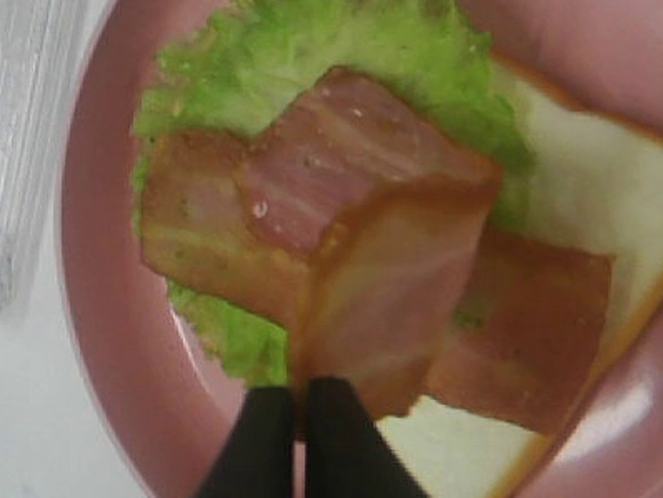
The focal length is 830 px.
How far does the spot at pixel (487, 245) lie from the point of view of this shot in centimetres? Format: JSON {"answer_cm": 18.4}
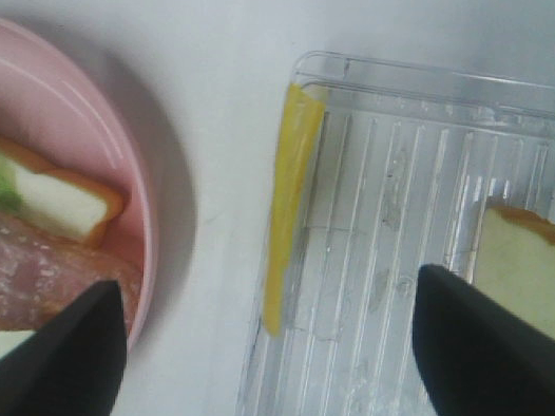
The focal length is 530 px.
How far does the spot at pixel (223, 20) lie from the point of view of this shot in centimetres? Format: JSON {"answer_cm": 24.4}
